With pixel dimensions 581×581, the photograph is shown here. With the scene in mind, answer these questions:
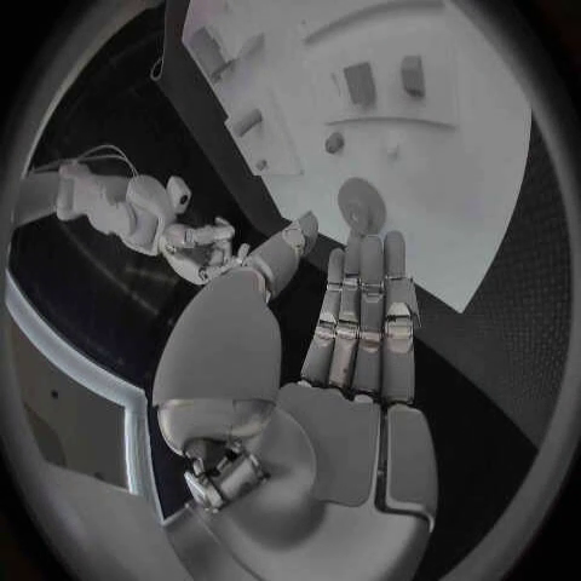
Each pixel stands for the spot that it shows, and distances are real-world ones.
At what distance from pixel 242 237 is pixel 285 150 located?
1457mm

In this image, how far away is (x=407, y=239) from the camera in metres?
0.153

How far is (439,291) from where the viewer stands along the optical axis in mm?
152

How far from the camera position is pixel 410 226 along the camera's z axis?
5.41 inches

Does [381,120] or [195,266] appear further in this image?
[195,266]

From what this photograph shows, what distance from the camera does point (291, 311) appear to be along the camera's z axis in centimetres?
101.0

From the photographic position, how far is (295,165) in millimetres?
199

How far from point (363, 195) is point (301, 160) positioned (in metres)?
0.096

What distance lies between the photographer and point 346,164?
14.8 centimetres

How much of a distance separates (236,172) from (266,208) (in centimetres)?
12.7

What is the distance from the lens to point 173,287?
4.435 ft

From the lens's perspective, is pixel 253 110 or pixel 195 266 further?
pixel 195 266

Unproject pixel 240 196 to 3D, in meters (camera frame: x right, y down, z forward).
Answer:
(-0.199, -0.282, 0.571)

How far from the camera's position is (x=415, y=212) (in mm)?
122

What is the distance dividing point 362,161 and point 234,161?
0.367 metres

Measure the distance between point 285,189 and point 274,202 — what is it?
0.101 metres

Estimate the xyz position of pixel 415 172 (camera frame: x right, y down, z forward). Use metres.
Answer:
(0.099, -0.075, 0.097)

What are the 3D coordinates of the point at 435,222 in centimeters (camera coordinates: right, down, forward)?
(12.8, -4.8, 11.0)

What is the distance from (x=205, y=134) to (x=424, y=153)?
0.527 metres

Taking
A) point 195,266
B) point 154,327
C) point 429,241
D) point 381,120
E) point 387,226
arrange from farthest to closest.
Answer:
point 154,327
point 195,266
point 387,226
point 429,241
point 381,120

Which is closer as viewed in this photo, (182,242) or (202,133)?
(182,242)

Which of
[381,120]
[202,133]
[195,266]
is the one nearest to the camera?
[381,120]

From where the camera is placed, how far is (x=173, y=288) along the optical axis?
1.359 meters
